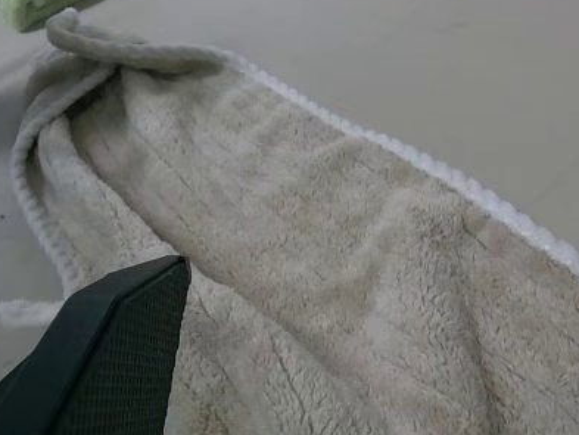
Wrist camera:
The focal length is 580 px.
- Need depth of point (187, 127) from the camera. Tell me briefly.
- About 12.4 inches from the camera.
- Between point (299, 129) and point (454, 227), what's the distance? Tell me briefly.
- approx 4.2 inches
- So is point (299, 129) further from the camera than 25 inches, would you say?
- No.
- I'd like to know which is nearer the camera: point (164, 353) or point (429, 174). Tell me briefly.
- Should be point (164, 353).
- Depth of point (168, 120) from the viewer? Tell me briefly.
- About 12.6 inches from the camera.
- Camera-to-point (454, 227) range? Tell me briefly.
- Somewhere near 8.6 inches.
